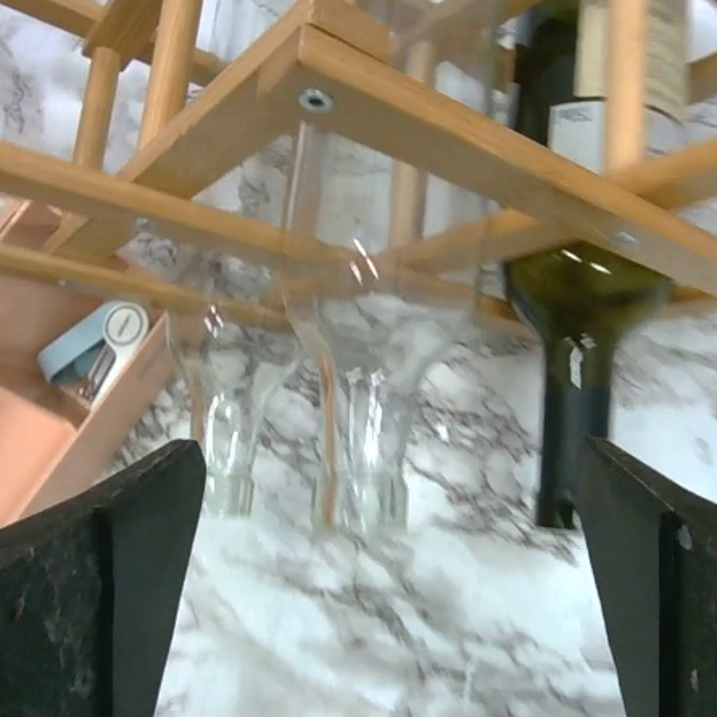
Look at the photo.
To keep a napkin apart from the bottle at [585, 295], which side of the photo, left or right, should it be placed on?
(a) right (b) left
b

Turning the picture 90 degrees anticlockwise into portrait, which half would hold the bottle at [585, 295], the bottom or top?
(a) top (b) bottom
a

